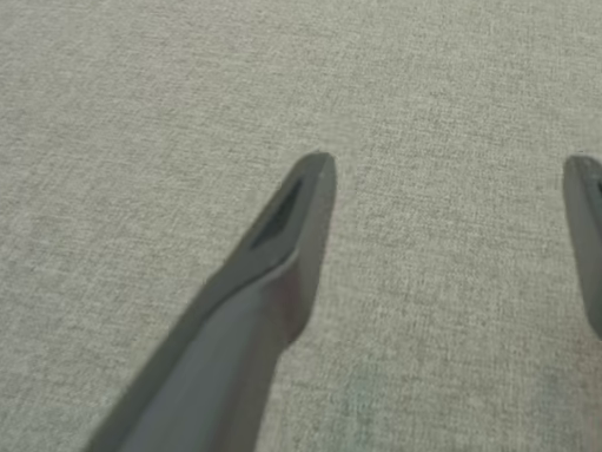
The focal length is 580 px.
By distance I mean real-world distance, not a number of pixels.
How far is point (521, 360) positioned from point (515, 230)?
42mm

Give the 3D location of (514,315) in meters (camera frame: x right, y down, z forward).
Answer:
(0.059, 0.026, 0.158)

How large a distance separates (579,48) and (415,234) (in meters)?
0.128

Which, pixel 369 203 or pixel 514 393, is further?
pixel 369 203

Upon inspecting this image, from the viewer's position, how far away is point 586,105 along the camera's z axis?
203 mm

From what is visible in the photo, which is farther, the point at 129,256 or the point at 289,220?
the point at 129,256

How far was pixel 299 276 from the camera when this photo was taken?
0.086 metres

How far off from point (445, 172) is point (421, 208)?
0.057 ft

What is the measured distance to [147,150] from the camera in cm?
21.4

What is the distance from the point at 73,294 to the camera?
182 mm

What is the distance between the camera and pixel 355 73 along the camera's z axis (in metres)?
0.227

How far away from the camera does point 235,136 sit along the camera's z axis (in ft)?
0.699

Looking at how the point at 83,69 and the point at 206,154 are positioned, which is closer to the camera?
the point at 206,154

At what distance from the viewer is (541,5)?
0.832 ft

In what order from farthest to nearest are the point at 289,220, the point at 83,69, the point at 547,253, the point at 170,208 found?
the point at 83,69, the point at 170,208, the point at 547,253, the point at 289,220

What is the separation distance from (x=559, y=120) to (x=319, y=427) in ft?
0.442

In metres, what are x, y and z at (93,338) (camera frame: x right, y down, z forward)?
(-0.053, 0.029, 0.174)

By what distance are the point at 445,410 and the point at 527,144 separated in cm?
9.9

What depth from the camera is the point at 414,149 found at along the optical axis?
0.199m

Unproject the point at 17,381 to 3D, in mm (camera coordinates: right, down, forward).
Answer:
(-70, 38, 170)

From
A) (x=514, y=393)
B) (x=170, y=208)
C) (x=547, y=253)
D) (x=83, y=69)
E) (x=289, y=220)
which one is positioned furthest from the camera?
(x=83, y=69)

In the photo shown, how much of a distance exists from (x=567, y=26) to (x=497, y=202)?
0.119m

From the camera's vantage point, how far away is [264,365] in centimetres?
7.9
